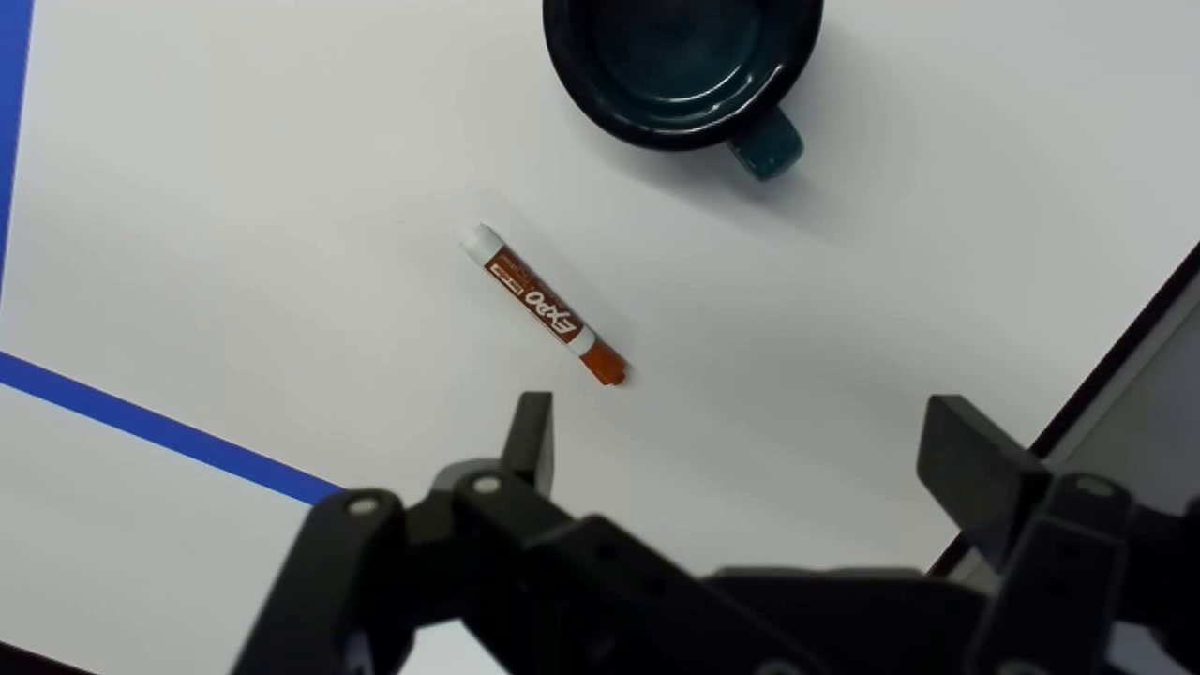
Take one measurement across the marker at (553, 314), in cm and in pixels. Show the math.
Real span ≈ 12.1 cm
Edge pixels: (469, 231), (621, 381)
Apparent span = √((621 - 469)² + (381 - 231)²) = 214 px
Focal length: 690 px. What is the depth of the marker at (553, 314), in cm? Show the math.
Distance = focal length × real span / apparent span = 690 × 12.1 / 214 = 39.0 cm
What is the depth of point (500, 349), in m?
0.41
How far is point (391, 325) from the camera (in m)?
0.41
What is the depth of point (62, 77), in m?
0.37
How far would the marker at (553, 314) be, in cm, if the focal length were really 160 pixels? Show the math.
Distance = focal length × real span / apparent span = 160 × 12.1 / 214 = 9.0 cm
